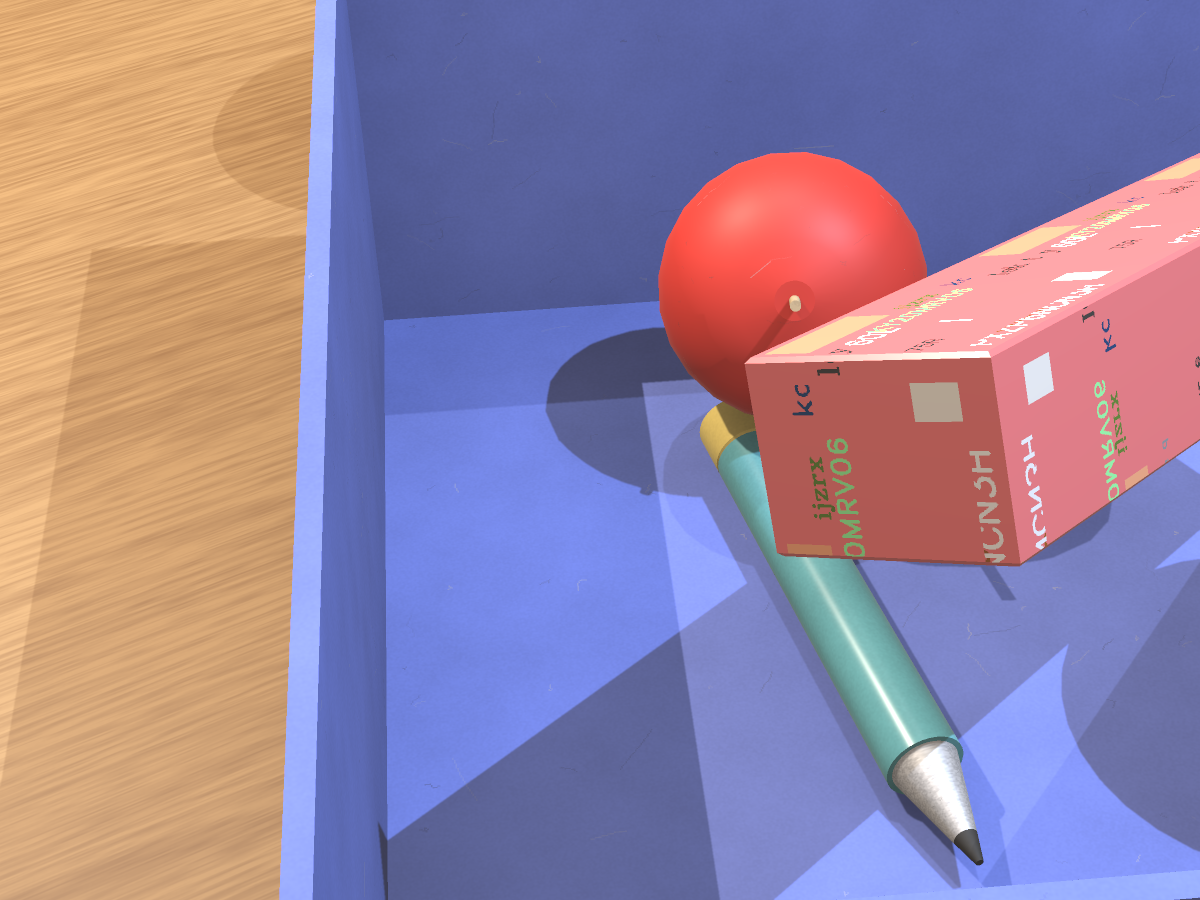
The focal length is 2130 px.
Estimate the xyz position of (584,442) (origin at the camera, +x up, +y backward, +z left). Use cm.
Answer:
(0.2, -54.2, 0.4)

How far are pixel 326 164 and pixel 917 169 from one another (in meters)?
0.194

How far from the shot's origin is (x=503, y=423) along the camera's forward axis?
1.800ft

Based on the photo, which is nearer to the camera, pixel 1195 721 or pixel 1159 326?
pixel 1159 326

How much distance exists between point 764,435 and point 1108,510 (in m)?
0.203

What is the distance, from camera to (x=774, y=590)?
1.641ft

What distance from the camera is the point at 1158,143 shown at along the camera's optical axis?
56.5 cm

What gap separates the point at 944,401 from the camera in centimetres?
31.7

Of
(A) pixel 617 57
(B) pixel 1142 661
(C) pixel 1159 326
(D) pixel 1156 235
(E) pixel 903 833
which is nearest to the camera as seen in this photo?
(C) pixel 1159 326

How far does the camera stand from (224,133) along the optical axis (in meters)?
0.666

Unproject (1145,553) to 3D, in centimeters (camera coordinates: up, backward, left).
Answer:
(-2.5, -50.6, -12.9)

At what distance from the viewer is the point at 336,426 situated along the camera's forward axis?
0.393 metres

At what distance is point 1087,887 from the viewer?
29.0 centimetres

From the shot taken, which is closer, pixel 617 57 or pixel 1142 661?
pixel 1142 661

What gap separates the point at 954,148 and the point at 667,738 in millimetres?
188

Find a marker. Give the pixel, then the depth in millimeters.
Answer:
[854, 647], 463 millimeters

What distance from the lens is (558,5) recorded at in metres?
0.524

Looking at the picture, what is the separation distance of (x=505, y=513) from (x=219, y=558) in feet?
0.232
